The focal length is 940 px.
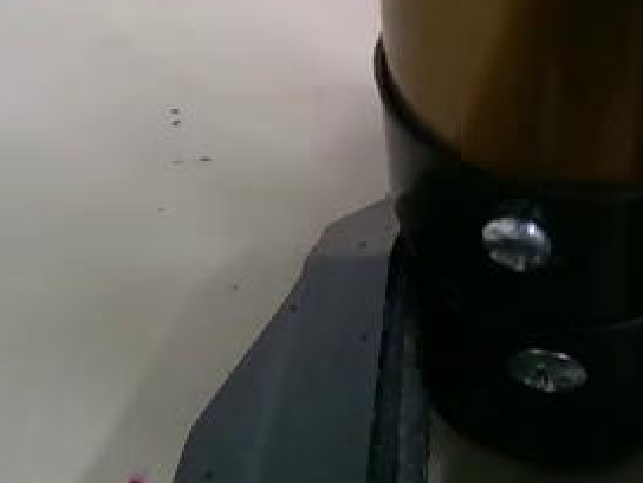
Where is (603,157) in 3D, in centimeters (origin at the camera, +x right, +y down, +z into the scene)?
(1.9, -0.6, 6.0)

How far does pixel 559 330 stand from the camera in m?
0.072

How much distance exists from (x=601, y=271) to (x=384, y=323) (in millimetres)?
16

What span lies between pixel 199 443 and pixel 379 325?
0.58 inches

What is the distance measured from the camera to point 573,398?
80 mm

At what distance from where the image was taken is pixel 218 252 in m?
0.115

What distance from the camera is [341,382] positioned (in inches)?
2.58

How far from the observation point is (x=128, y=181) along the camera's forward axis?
12.3cm

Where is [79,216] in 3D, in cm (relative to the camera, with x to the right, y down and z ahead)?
(-3.0, -0.3, 12.1)

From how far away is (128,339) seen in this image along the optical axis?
110 mm

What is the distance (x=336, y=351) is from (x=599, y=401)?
27 millimetres

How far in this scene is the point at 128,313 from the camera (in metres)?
0.112

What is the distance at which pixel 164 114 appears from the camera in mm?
128

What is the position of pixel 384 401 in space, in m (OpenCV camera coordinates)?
(0.004, 0.011, 0.064)

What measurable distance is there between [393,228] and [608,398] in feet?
0.079

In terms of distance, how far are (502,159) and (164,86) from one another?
0.078m

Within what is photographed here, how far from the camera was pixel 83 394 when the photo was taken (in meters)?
0.108
